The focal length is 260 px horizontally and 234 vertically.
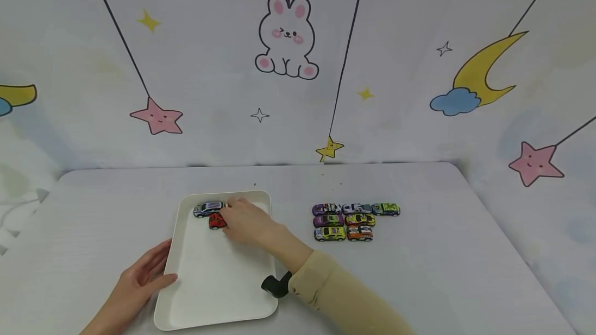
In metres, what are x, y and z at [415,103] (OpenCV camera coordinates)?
(0.258, -0.155, 0.557)

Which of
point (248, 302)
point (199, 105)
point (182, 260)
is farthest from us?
point (199, 105)

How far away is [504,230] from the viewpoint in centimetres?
55.3

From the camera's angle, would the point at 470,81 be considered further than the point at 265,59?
Yes

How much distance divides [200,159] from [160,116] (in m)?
0.147

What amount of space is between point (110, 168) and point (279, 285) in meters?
0.535

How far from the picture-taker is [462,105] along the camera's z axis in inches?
22.01

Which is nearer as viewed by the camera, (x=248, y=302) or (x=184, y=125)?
(x=248, y=302)

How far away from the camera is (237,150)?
0.633 m

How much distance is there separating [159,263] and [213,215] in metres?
0.130

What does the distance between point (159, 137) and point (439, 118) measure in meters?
0.645

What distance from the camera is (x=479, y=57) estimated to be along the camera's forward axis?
473 millimetres

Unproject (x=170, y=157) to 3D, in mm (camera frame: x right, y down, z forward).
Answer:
(-306, -26, 622)

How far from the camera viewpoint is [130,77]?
18.66 inches

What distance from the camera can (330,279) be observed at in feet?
1.112

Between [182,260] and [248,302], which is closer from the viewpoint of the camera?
[248,302]

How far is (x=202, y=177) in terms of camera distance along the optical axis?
2.142 ft

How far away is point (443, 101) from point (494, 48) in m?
0.128

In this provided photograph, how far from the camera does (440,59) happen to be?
1.568 feet

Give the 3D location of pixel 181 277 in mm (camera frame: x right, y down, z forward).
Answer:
(-206, 217, 452)

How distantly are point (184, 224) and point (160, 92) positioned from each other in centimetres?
29.1

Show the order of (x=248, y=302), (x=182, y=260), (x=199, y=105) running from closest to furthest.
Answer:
(x=248, y=302)
(x=182, y=260)
(x=199, y=105)

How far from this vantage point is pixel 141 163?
0.635m
